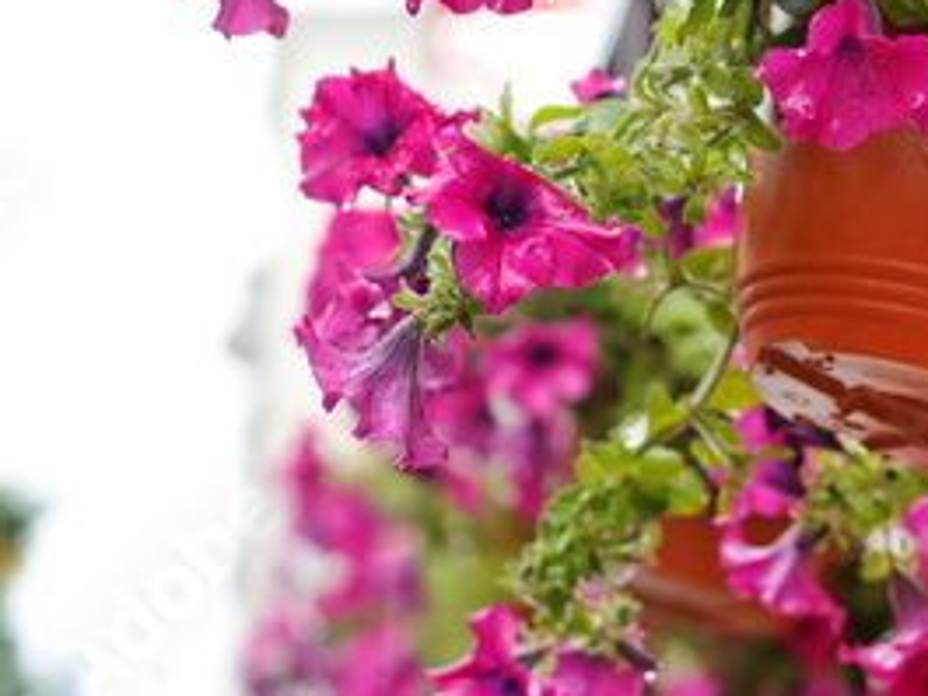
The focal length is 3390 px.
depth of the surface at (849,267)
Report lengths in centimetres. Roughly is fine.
Approximately 115 cm.
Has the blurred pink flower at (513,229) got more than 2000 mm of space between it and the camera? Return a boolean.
False
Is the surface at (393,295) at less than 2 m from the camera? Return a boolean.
True
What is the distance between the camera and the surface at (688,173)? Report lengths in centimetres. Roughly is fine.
Approximately 120 cm.
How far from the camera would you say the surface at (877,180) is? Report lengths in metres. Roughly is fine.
Approximately 1.14 m.
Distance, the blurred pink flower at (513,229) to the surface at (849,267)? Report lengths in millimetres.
Approximately 115 mm.
